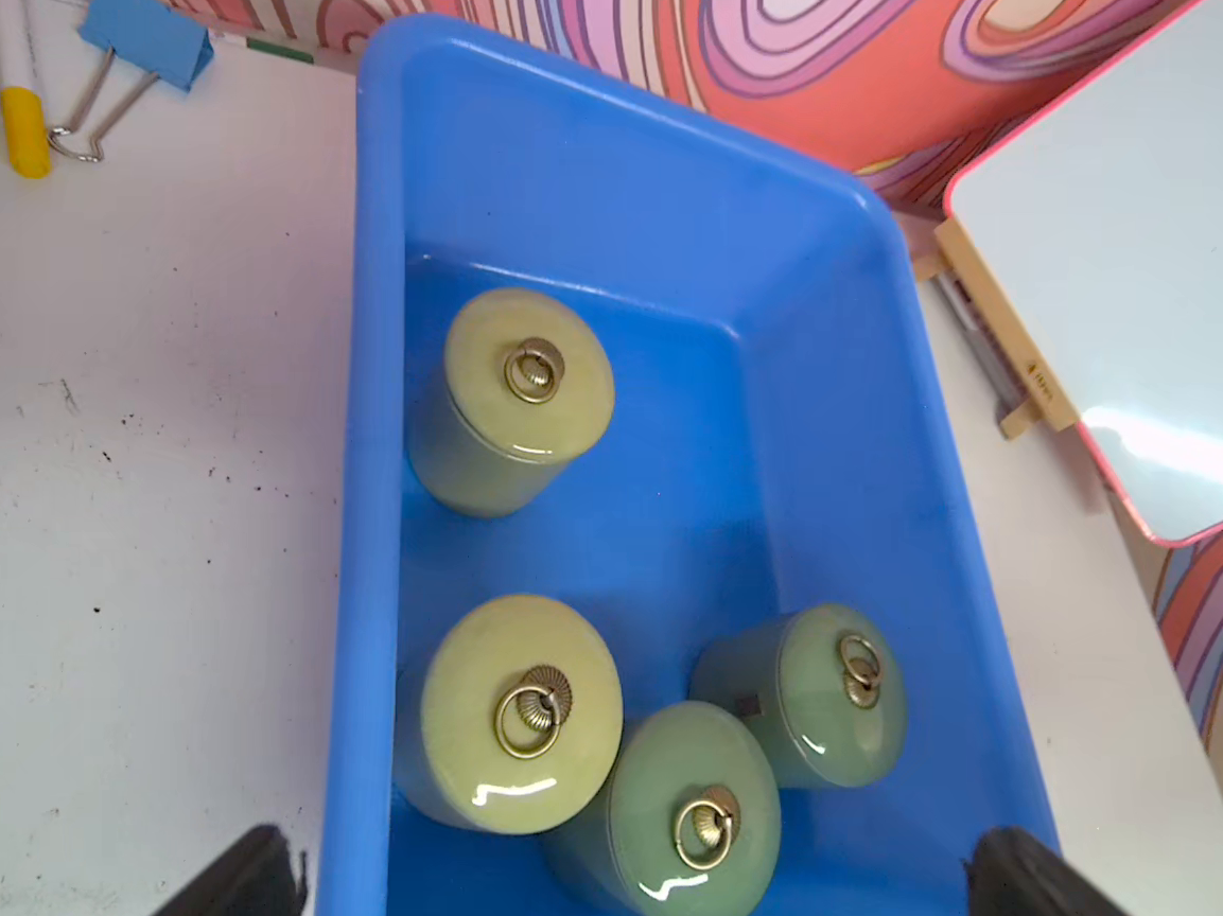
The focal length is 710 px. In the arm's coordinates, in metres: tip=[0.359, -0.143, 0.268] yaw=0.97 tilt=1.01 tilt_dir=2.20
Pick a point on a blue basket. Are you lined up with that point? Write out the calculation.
Blue basket: pixel (765, 491)
Spot straight below the gripper: (344, 851)
Error right in the image ≈ 0.230 m
Error up in the image ≈ 0.197 m
Image right, in the arm's axes = (cos(yaw), sin(yaw)) = (cos(0.97), sin(0.97)) = (0.565, 0.825)
Image up, in the arm's axes = (-sin(yaw), cos(yaw)) = (-0.825, 0.565)
Move = error right * image right + error up * image up = 0.230 * (0.565, 0.825) + 0.197 * (-0.825, 0.565) = (-0.033, 0.301) m
Target = tip + move = (0.359, -0.143) + (-0.033, 0.301) = (0.326, 0.158) m
Distance to move = sqrt((-0.033)^2 + 0.301^2) = 0.303 m
Lined up (within 0.02 m)? 0.303 >= 0.02, so no
